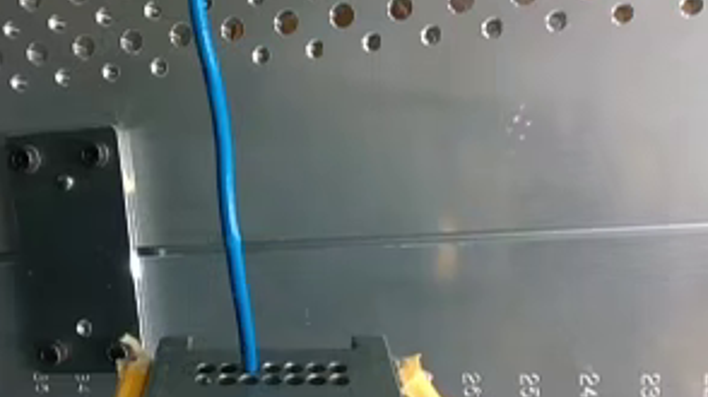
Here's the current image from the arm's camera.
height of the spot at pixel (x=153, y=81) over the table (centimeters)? roughly 0.0 cm
